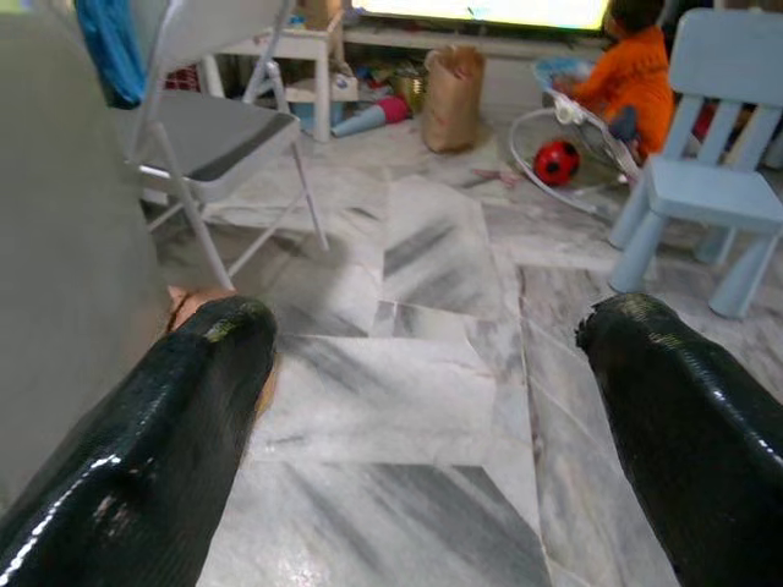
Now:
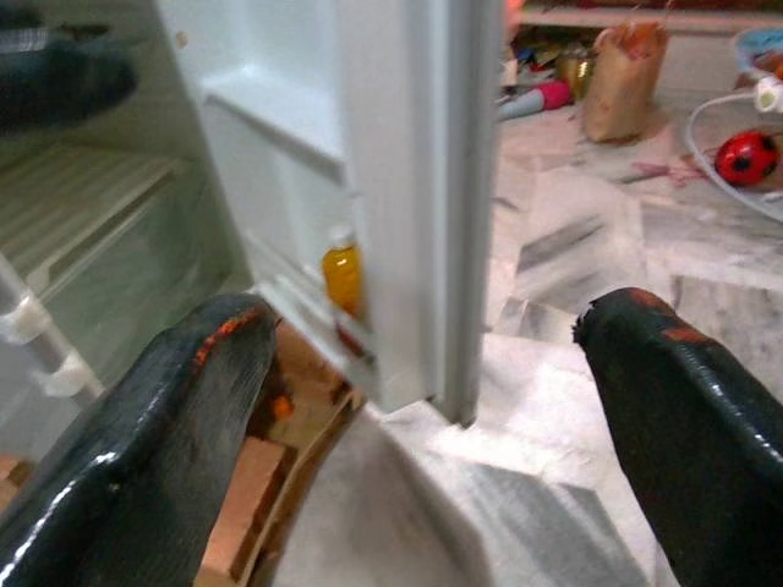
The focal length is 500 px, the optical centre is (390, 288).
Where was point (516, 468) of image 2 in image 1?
[411, 461]
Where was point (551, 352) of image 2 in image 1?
[426, 347]
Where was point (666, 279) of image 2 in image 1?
[511, 269]
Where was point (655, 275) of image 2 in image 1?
[502, 267]
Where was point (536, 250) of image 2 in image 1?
[398, 254]
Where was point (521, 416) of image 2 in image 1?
[408, 411]
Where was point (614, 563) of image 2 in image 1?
[507, 526]
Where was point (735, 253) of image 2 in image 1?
[561, 242]
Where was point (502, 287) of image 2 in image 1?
[371, 293]
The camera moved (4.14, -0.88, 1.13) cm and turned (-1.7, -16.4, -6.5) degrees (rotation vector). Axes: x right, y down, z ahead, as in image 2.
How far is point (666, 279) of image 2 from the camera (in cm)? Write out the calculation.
Same point in image 1: (511, 269)
Lens distortion: small
Corrected for the turn = (511, 269) rotated by (1.7, 16.4, 6.5) degrees = (681, 275)
Parallax in x = 681 - 666 = 15 px
Pixels from centre = 681 - 390 = 291 px
Depth = (focal length × move right - pixels from centre × move ahead) / parallax = (500 × 4.14 - 291 × 1.13) / 15 = (2070 - 328.83) / 15 = 1741.17 / 15 = 116.1 cm
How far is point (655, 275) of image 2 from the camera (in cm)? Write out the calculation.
Same point in image 1: (502, 267)
Lens distortion: small
Corrected for the turn = (502, 267) rotated by (1.7, 16.4, 6.5) degrees = (670, 272)
Parallax in x = 670 - 655 = 15 px
Pixels from centre = 670 - 390 = 280 px
Depth = (focal length × move right - pixels from centre × move ahead) / parallax = (500 × 4.14 - 280 × 1.13) / 15 = (2070 - 316.4) / 15 = 1753.6 / 15 = 116.9 cm
